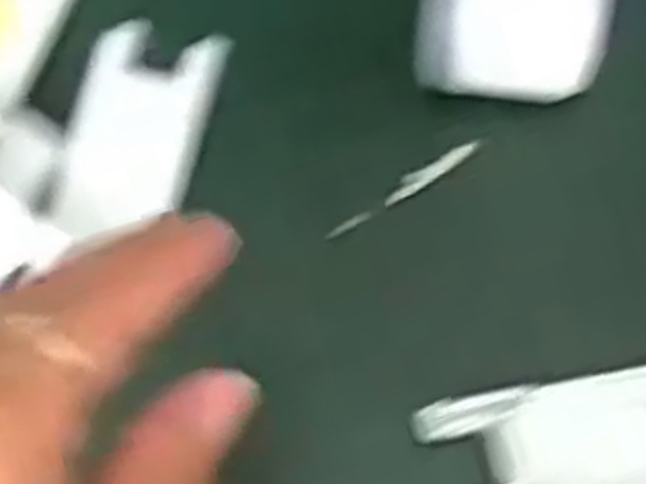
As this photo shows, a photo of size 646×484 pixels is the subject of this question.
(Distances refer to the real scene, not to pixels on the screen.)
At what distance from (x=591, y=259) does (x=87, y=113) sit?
0.577 ft

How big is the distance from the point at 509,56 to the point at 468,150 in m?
0.039

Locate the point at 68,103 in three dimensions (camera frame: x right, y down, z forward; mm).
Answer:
(-86, -47, 453)

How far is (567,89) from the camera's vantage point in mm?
431

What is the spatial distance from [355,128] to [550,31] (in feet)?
0.241

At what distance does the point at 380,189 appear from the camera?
0.447 m

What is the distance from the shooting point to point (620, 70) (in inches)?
17.84

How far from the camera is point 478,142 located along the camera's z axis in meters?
0.450

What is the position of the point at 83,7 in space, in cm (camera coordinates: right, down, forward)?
(-8.4, -8.2, 46.6)

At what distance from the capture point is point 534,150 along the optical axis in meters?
0.449

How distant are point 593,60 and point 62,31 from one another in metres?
0.182

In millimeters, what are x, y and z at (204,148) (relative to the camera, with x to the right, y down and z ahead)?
(-40, -32, 449)

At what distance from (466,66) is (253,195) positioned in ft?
0.273

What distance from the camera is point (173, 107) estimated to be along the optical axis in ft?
1.476

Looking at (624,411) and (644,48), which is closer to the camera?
(624,411)

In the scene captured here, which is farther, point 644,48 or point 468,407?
point 644,48

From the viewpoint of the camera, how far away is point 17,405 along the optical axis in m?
0.250

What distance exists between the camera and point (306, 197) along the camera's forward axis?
447mm

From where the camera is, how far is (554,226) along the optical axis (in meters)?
0.444
